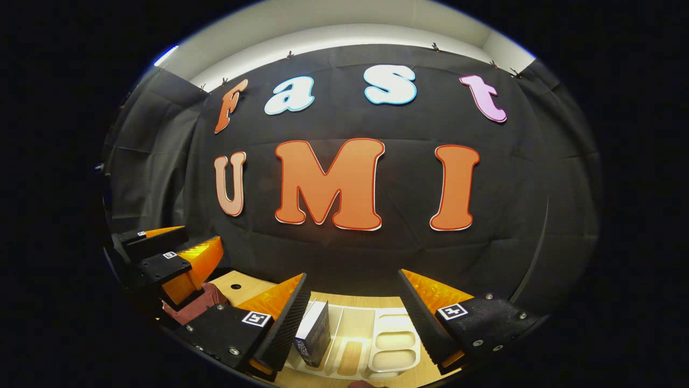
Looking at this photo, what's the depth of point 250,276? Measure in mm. 715 millimeters.
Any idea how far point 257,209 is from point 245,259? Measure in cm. 32.6 centimeters.
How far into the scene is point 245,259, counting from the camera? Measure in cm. 67.8 centimeters.
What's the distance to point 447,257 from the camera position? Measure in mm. 502 millimeters.
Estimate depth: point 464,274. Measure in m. 0.510 meters.
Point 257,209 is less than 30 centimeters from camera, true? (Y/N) N.
